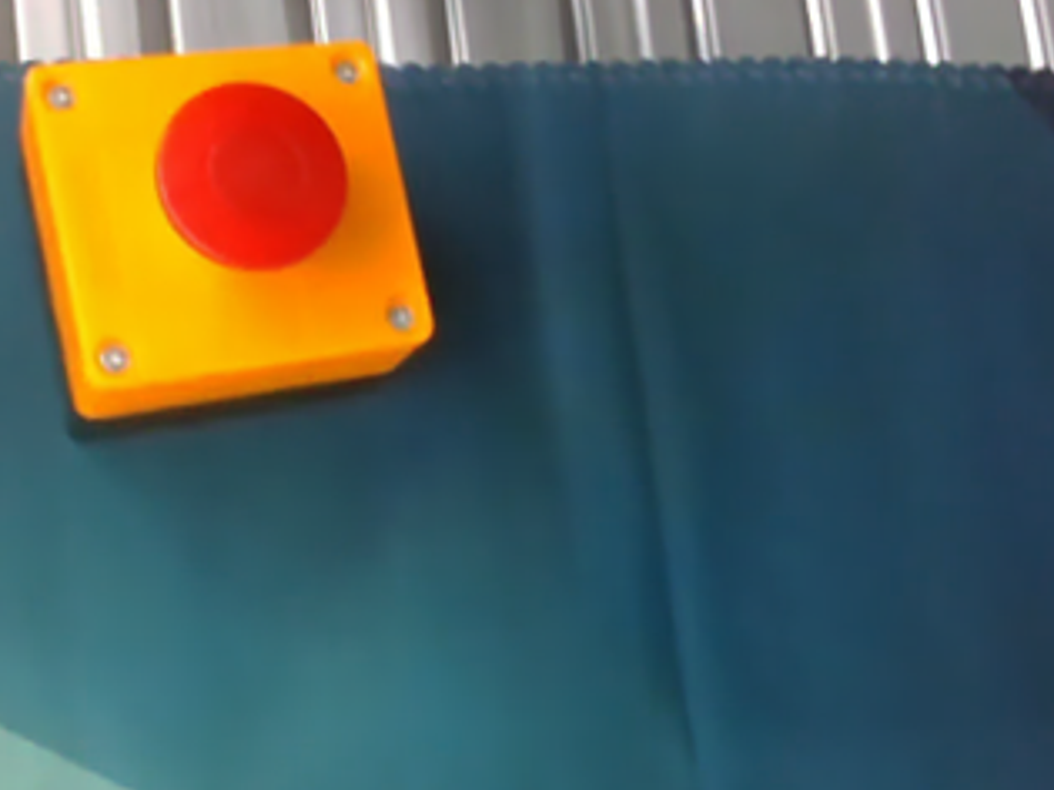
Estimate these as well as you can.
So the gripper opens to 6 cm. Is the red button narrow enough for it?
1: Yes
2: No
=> 1
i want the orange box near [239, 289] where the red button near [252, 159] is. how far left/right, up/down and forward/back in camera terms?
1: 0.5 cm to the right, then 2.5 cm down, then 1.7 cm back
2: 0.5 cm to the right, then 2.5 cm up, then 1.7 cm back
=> 2
